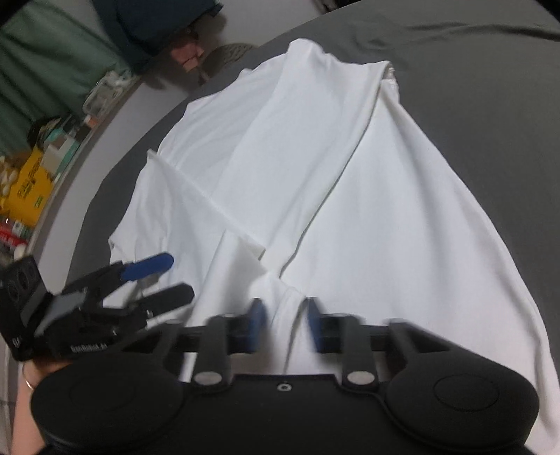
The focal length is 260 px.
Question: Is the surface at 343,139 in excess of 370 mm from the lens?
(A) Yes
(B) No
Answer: B

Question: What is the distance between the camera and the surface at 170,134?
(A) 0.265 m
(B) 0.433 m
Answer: B

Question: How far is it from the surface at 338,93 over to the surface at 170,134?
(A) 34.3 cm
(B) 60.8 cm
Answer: A

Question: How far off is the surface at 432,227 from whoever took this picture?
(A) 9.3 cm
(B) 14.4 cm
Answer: B

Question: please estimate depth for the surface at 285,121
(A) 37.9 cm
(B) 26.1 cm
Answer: B

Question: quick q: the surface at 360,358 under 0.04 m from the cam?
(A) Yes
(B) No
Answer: B

